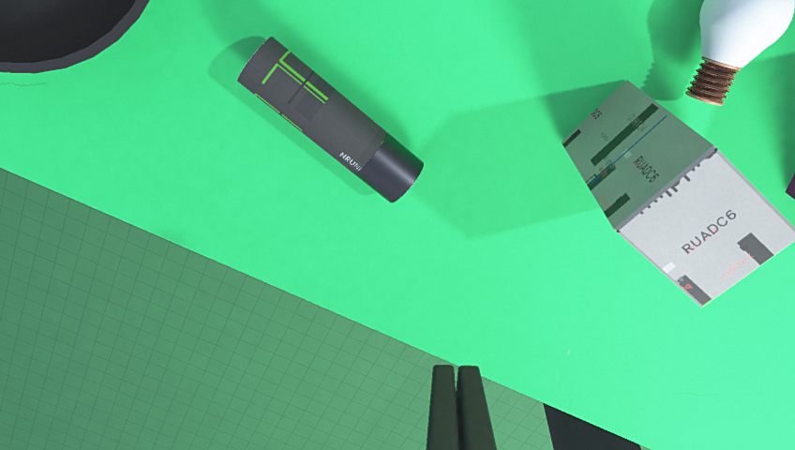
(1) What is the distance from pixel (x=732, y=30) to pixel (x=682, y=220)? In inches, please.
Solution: about 2.5 inches
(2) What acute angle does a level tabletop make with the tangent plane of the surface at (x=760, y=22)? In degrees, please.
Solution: about 8°
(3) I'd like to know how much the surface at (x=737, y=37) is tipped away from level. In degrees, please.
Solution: about 37°
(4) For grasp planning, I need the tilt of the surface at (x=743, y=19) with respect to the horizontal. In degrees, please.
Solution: about 26°
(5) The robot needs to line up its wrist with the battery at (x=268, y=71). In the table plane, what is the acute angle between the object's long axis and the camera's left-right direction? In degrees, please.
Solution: about 40°
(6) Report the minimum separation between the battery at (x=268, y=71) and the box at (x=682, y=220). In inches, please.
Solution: about 1.9 inches
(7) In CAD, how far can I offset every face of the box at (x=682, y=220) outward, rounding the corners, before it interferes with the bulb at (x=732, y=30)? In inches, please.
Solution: about 0.3 inches
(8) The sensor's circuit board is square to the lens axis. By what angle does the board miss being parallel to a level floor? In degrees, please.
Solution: about 27°
